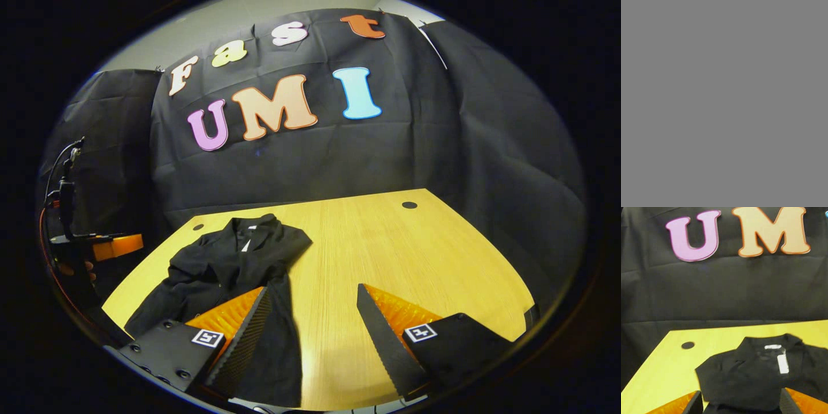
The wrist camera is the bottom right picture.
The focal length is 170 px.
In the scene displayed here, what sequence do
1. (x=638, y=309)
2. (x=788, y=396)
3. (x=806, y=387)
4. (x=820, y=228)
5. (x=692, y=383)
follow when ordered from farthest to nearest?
(x=638, y=309), (x=820, y=228), (x=692, y=383), (x=806, y=387), (x=788, y=396)

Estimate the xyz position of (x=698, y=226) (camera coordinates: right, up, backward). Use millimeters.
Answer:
(-135, 467, -678)

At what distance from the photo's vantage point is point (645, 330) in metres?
0.92

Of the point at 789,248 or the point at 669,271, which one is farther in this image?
the point at 669,271

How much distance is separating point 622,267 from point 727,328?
0.78m

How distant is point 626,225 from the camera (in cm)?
73.7

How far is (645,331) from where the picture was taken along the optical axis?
36.11 inches

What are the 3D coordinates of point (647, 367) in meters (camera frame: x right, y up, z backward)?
(-0.253, -0.200, -0.446)

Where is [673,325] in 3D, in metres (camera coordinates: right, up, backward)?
(-0.291, -0.094, -0.887)

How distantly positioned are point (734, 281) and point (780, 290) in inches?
8.52

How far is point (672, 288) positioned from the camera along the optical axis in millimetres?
813

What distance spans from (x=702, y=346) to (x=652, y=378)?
22.0 centimetres

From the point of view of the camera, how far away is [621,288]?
2.722 ft

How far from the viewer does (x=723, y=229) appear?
2.141 feet

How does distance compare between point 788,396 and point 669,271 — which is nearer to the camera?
point 788,396

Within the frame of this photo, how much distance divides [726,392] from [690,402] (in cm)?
22.7

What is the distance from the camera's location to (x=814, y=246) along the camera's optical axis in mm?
584

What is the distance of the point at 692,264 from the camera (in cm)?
74.8

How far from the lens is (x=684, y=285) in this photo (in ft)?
2.62

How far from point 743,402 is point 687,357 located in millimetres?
287

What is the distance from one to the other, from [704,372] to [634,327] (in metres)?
0.74

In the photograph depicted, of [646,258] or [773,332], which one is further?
[646,258]

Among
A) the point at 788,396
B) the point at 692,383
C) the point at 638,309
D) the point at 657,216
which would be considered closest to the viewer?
the point at 788,396
